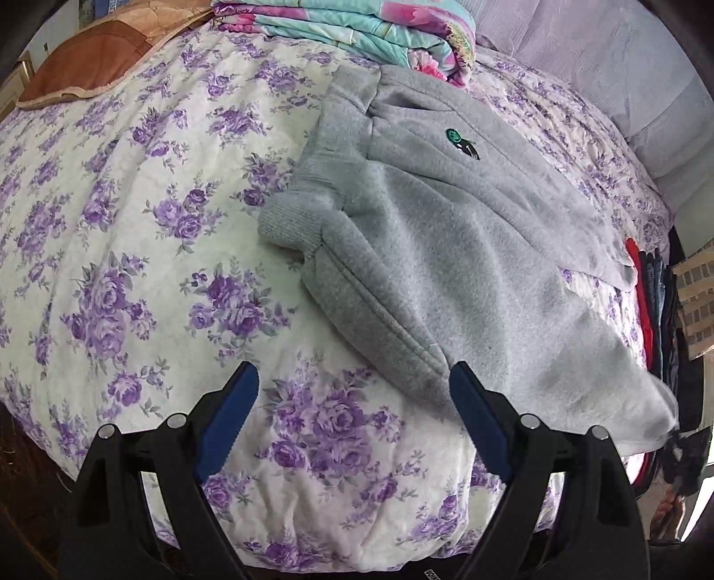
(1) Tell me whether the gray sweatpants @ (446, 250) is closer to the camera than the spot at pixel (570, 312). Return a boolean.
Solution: true
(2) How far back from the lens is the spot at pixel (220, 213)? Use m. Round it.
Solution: about 0.17 m
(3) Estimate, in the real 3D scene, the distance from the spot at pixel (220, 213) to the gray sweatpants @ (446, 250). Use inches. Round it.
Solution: about 6 in
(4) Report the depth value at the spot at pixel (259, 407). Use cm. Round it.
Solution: about 14 cm
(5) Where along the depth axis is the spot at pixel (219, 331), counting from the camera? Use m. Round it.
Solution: about 0.15 m
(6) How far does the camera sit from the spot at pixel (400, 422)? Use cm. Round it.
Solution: about 15 cm
